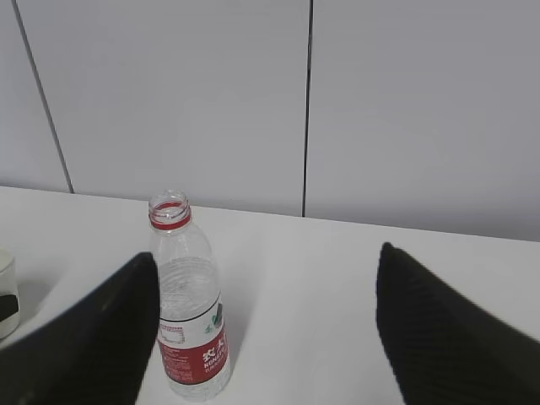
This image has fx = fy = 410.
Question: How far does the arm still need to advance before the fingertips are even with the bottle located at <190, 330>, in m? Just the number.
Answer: 0.169

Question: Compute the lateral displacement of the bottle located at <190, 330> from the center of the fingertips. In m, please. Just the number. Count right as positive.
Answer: -0.062

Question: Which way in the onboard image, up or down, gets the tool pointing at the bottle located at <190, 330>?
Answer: down

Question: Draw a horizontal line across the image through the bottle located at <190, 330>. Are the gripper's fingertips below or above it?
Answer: above

